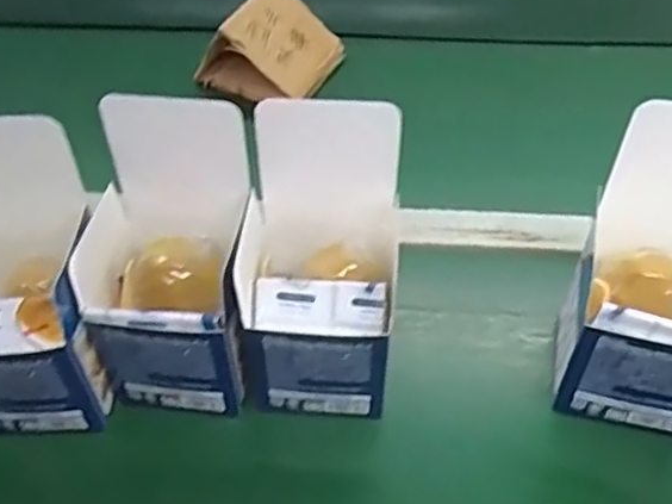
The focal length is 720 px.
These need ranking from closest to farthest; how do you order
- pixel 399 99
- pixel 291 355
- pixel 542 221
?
pixel 291 355 < pixel 542 221 < pixel 399 99

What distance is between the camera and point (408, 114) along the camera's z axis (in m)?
0.81

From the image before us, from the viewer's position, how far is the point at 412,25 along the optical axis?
0.78 meters

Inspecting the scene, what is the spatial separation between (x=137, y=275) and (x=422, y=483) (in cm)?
22.7

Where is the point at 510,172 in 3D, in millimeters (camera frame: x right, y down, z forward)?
(211, -97, 871)

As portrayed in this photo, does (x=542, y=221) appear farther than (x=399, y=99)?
No

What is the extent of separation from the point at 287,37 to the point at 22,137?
367 millimetres

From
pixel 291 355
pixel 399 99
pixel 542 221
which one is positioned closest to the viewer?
pixel 291 355

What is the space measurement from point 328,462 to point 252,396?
6.9cm

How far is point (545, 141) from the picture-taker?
857 millimetres

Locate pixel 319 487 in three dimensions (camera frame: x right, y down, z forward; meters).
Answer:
(-0.011, 0.156, 0.473)

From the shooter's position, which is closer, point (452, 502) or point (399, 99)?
point (452, 502)

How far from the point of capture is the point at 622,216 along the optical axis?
43.2 cm

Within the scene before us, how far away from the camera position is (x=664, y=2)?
0.82 meters

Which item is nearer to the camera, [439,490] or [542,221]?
[439,490]

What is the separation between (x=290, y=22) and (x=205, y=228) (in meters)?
0.33

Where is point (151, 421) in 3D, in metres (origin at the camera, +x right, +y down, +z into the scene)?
(-0.117, 0.107, 0.454)

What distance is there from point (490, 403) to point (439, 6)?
0.50 metres

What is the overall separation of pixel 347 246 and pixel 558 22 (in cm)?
51.6

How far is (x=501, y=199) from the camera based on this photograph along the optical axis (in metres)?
0.89

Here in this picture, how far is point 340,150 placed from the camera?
407mm

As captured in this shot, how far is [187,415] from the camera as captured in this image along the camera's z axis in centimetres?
45.7

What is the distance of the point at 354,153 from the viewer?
407 mm
